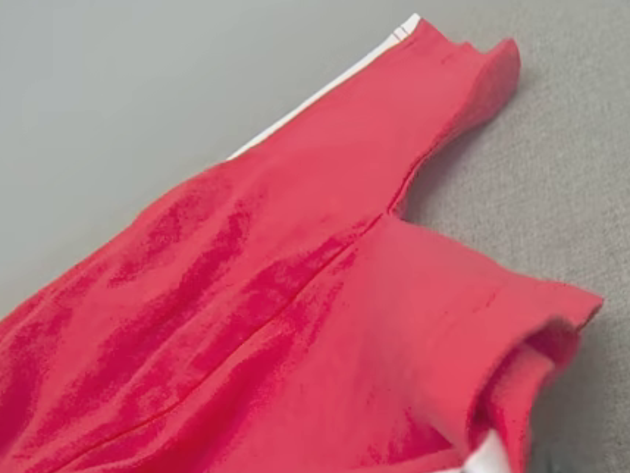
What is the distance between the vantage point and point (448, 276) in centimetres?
18.2

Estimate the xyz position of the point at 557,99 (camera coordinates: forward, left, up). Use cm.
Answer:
(29.8, -9.6, 5.7)

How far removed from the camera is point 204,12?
82.3 centimetres

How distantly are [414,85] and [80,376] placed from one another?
7.33 inches

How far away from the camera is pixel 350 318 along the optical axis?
9.60 inches

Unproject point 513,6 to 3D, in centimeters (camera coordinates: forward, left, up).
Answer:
(39.9, -10.3, 11.9)

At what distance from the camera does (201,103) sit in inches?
34.87

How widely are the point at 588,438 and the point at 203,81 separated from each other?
74.1cm

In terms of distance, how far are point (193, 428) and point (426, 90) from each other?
0.174 meters

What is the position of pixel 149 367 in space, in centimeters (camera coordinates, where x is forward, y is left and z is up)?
(29.8, 6.3, -5.1)

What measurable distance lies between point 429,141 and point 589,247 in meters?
0.098

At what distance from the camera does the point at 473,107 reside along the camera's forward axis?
1.021 ft

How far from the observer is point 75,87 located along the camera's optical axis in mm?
906

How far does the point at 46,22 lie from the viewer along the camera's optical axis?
0.868 m

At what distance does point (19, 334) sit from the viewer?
1.150 ft

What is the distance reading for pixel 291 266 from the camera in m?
0.282
